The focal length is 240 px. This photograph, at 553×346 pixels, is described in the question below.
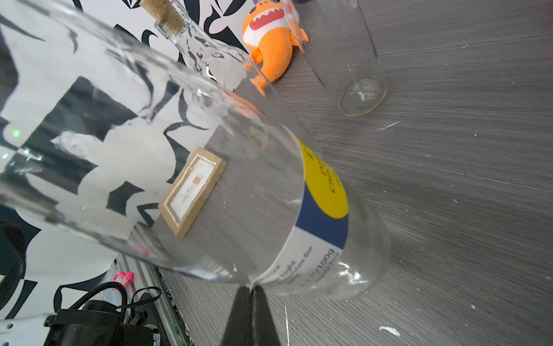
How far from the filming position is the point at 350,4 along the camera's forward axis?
242mm

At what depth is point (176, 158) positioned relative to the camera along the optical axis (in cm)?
7.8

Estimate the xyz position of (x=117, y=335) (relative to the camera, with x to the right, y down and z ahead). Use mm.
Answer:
(-218, 206, 308)

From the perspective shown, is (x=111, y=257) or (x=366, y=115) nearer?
(x=366, y=115)

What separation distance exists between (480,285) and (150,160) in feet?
0.839

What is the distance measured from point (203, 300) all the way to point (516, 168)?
15.35 inches

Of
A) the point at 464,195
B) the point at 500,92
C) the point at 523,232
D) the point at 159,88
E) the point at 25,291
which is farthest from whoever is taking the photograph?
the point at 25,291

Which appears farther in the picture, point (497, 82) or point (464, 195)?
point (497, 82)

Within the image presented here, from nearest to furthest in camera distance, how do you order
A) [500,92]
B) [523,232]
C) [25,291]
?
1. [523,232]
2. [500,92]
3. [25,291]

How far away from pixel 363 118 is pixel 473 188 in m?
0.148

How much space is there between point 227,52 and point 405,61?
0.264 meters

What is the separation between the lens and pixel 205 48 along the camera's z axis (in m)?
0.211

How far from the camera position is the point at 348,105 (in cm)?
33.1

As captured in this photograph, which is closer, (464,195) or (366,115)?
(464,195)

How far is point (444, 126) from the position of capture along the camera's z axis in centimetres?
27.8

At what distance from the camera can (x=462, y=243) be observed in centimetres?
22.5

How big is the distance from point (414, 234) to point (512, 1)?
28.7 cm

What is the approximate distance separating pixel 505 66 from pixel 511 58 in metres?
0.010

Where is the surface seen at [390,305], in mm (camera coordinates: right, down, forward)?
(102, 112, 231)

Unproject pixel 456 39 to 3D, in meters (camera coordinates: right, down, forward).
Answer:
(0.227, -0.159, 0.318)

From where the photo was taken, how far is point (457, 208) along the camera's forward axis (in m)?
0.238

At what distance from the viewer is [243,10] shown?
650mm

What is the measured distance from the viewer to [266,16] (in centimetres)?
49.4
